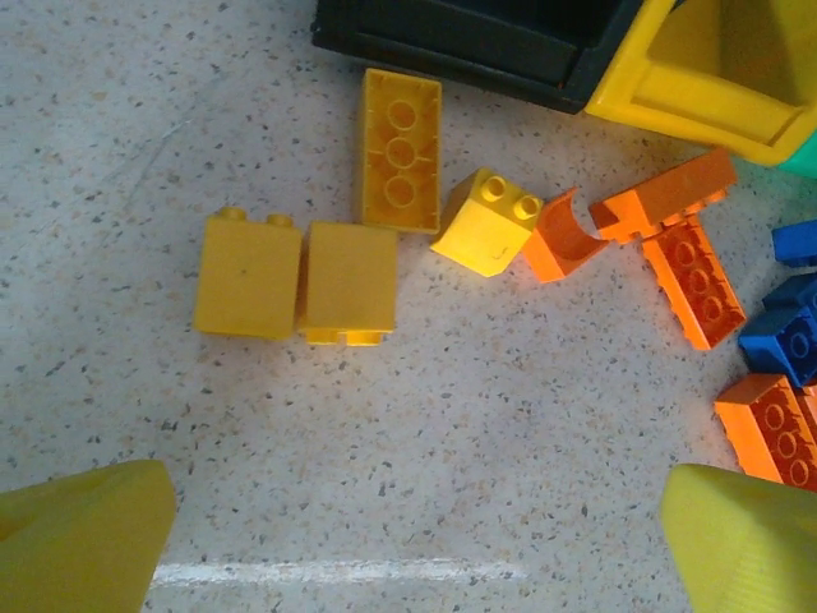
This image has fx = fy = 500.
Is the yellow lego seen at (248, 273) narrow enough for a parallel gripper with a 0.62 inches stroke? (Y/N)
N
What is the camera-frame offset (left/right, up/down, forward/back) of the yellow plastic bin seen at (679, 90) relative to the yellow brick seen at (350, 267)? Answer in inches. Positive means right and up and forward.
[+5.6, +3.2, +1.7]
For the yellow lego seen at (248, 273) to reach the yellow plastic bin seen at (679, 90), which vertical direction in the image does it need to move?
up
